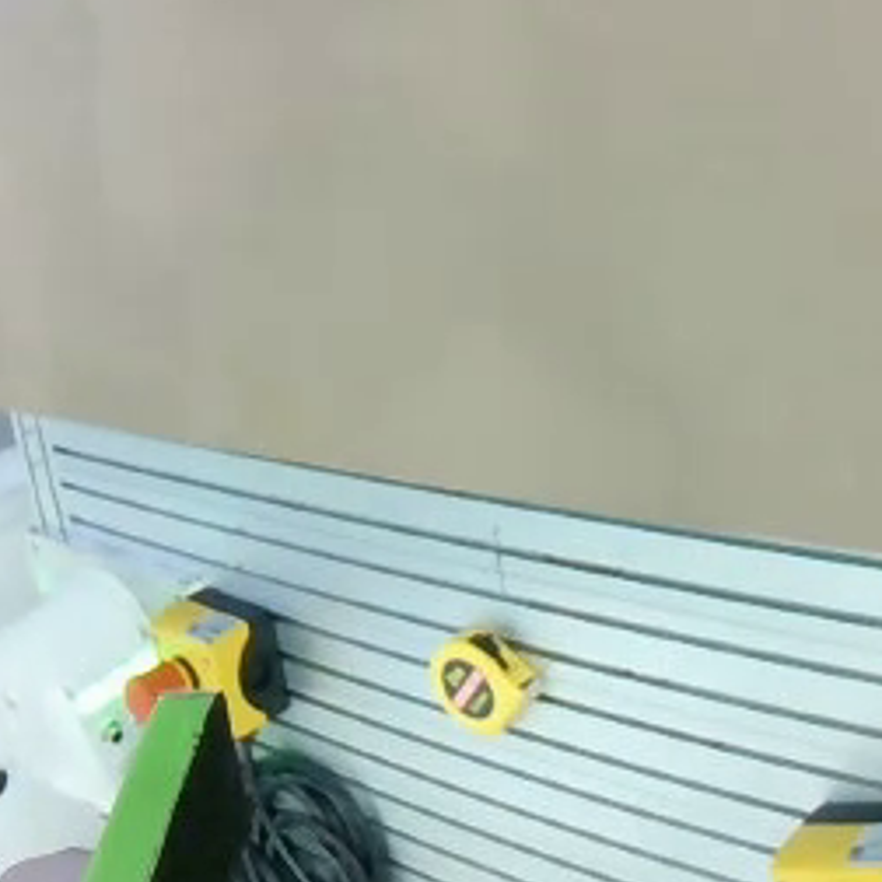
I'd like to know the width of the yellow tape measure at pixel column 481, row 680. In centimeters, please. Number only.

5.8

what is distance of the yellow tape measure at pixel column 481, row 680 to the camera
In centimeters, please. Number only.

70.6

